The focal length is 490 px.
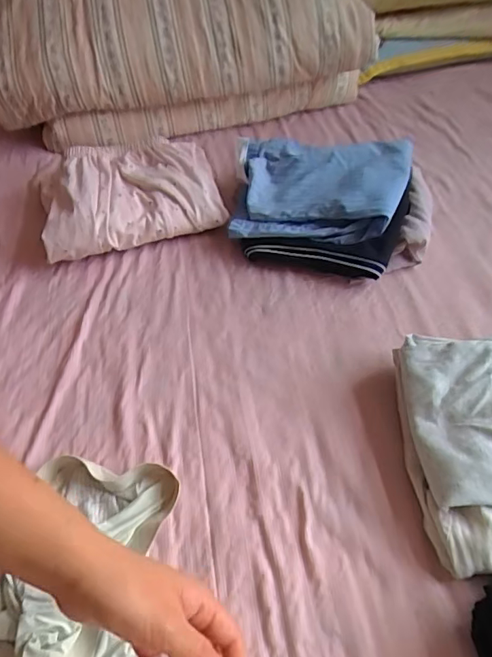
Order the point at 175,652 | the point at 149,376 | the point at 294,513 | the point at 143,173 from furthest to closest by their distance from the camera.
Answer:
the point at 143,173 → the point at 149,376 → the point at 294,513 → the point at 175,652

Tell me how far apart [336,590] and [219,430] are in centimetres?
20.8

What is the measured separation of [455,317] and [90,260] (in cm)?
53.7

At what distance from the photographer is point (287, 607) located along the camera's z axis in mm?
466

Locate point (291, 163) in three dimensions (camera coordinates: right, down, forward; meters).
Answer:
(0.071, -0.256, 0.759)

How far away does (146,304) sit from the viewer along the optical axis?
69.8 cm

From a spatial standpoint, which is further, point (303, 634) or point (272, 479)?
point (272, 479)

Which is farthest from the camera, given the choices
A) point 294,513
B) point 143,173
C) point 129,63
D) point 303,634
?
point 129,63

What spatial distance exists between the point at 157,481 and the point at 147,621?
242 millimetres

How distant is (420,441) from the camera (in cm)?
52.5

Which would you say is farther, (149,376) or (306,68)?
(306,68)

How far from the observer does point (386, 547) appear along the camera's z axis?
497 mm

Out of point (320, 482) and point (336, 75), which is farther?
point (336, 75)

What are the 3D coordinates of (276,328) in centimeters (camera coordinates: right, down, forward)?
(4.1, 0.0, 66.0)

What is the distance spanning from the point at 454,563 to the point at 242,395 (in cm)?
28.2

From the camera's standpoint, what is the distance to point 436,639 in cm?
45.2

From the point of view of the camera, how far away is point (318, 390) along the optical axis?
2.032 feet

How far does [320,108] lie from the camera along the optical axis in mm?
1032

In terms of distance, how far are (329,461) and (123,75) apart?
79.5 cm

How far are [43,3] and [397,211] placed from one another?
76.1cm

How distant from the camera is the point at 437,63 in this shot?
1189 millimetres

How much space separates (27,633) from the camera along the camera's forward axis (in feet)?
1.427

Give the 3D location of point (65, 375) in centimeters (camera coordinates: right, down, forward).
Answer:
(-23.2, 6.0, 62.9)
